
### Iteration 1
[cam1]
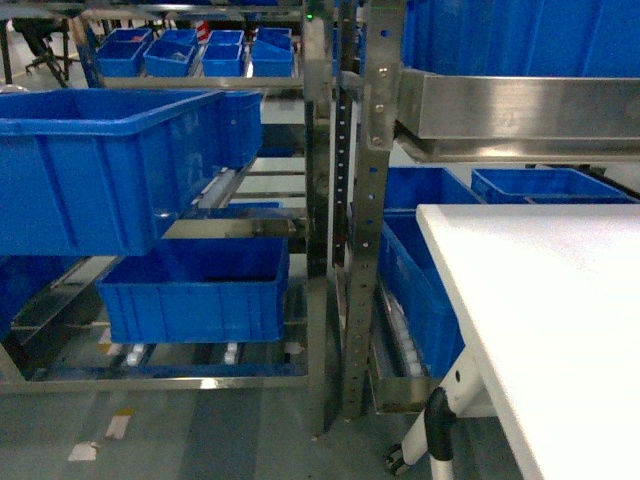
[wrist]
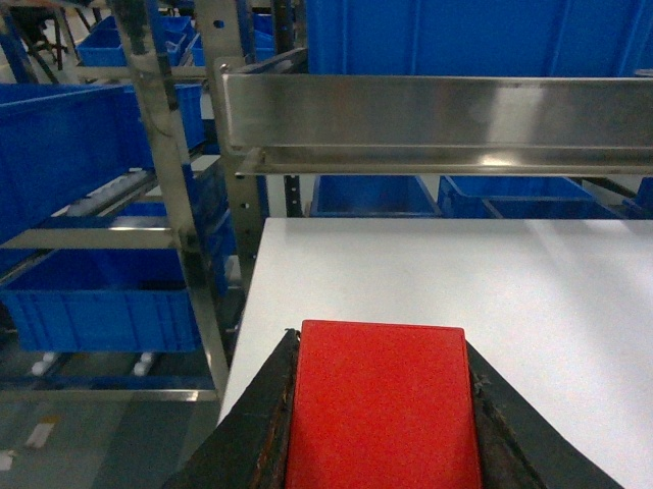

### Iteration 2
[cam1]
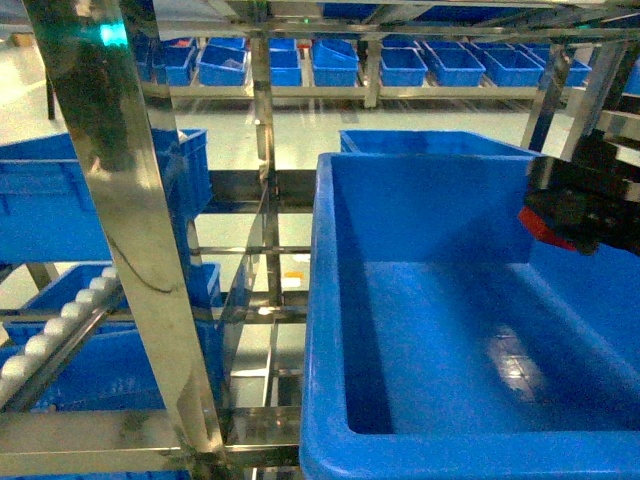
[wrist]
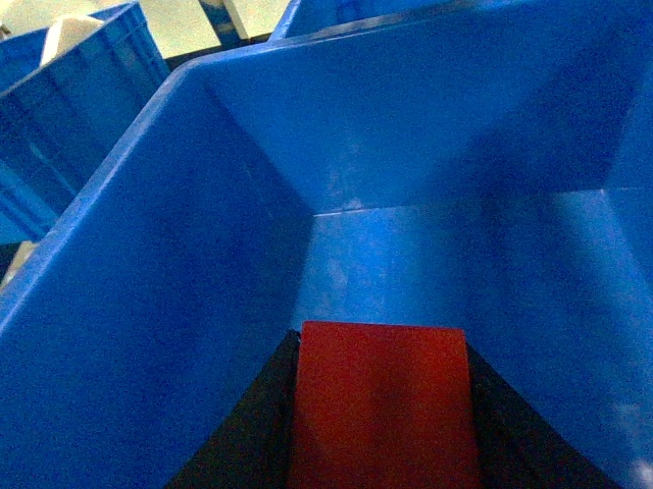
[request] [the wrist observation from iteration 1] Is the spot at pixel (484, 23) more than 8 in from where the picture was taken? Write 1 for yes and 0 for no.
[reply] 1
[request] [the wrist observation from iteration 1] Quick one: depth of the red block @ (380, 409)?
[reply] Approximately 3.0 in
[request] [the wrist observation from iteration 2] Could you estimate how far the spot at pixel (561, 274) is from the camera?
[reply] Approximately 12.2 in
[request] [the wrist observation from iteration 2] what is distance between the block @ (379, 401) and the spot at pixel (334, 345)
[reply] Approximately 0.6 in
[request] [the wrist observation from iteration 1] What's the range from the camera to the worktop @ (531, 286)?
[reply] Approximately 17.0 in
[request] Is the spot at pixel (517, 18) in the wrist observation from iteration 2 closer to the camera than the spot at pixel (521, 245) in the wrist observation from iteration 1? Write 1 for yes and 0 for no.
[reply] 1
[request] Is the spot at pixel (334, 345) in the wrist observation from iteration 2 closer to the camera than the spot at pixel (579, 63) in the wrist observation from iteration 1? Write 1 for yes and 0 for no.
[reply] 1
